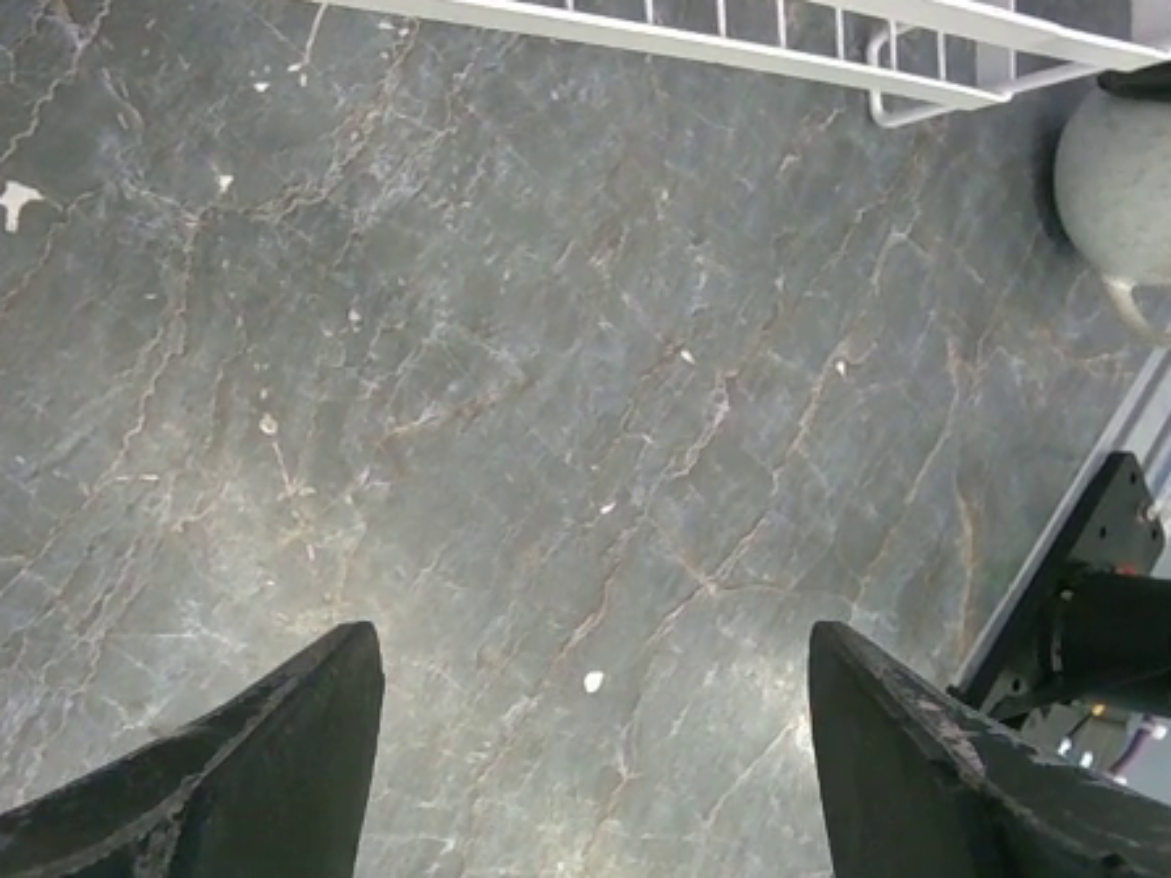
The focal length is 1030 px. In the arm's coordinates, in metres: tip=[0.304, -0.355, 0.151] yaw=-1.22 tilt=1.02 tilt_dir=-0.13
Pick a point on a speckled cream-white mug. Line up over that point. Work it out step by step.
Speckled cream-white mug: at (1153, 187)
Where the gripper would land: (265, 572)
Offset right in the image: about 0.352 m
Offset up in the image: about 0.144 m
Image right, in the arm's axes = (cos(yaw), sin(yaw)) = (cos(-1.22), sin(-1.22)) = (0.344, -0.939)
Image up, in the arm's axes = (-sin(yaw), cos(yaw)) = (0.939, 0.344)
Move = offset right * image right + offset up * image up = 0.352 * (0.344, -0.939) + 0.144 * (0.939, 0.344) = (0.256, -0.281) m
New position = tip + move = (0.304, -0.355) + (0.256, -0.281) = (0.560, -0.636) m
Length of the move = sqrt(0.256^2 + (-0.281)^2) = 0.380 m
Lined up before moving (within 0.02 m)? 0.380 >= 0.02, so no
